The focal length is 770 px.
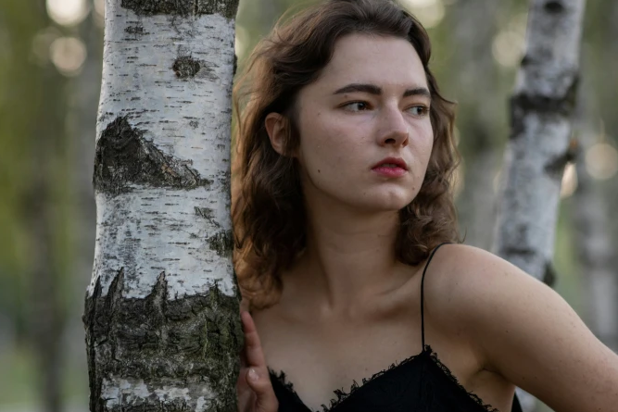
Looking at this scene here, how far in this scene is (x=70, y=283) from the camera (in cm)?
1887

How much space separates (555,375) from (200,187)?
120 centimetres

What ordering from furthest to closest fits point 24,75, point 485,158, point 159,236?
point 24,75
point 485,158
point 159,236

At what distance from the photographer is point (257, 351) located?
269cm

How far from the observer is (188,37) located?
221 centimetres

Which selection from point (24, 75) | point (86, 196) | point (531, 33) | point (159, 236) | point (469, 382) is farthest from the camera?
point (24, 75)

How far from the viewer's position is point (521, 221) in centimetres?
324

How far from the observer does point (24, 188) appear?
1142 cm

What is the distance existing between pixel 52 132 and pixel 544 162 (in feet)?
30.8

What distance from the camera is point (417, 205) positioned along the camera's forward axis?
2.90m

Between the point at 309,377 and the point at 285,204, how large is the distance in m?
0.68

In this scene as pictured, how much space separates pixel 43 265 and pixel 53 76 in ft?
8.78

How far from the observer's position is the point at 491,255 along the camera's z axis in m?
2.50

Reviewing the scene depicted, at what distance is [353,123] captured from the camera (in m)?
2.51

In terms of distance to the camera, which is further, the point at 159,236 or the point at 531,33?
the point at 531,33

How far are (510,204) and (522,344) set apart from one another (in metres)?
1.07

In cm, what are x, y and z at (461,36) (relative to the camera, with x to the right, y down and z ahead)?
(147, -163, 739)

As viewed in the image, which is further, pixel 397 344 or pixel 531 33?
pixel 531 33

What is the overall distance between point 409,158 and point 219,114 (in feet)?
2.12

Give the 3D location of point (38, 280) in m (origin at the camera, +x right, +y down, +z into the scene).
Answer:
(-3.74, 1.04, 10.68)

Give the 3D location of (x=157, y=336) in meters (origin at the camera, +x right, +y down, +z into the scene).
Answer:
(-0.42, 0.36, 2.15)

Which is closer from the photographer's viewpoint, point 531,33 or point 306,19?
point 306,19

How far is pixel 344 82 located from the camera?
255 centimetres
